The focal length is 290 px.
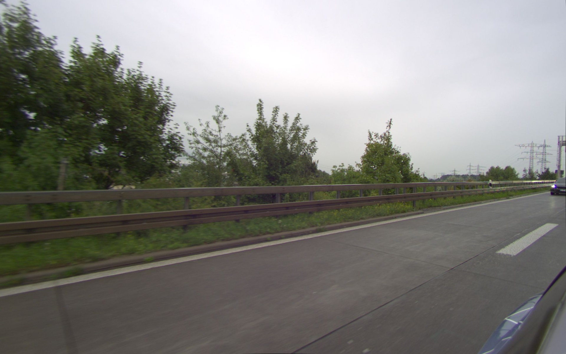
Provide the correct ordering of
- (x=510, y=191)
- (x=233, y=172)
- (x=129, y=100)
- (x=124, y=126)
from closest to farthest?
1. (x=124, y=126)
2. (x=129, y=100)
3. (x=233, y=172)
4. (x=510, y=191)

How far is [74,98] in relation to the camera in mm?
10227

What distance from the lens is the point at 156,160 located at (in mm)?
10357

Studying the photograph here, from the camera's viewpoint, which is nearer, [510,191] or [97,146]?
[97,146]

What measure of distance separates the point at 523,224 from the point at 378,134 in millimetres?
15457

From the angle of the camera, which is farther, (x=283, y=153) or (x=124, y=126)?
(x=283, y=153)

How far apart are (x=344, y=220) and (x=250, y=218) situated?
294 centimetres

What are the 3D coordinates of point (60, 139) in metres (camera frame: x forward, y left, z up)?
(8.90, 6.64, 0.98)

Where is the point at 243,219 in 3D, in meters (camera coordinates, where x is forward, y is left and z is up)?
(7.51, 0.93, -1.12)

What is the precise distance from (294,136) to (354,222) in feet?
20.5

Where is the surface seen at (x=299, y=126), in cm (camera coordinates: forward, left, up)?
(1384, -96, 216)

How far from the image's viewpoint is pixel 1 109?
865 cm

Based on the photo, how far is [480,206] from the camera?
14.0m

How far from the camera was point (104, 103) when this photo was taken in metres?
9.73

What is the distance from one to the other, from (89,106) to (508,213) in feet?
54.7

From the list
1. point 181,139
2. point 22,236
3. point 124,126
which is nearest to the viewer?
point 22,236

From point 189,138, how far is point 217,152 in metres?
1.76

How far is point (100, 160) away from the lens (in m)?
9.30

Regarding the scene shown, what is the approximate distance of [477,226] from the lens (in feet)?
27.7

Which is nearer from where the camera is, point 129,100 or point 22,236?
point 22,236

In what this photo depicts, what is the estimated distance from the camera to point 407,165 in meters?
22.9

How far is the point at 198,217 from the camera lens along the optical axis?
6173 millimetres

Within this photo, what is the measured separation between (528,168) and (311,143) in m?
58.3
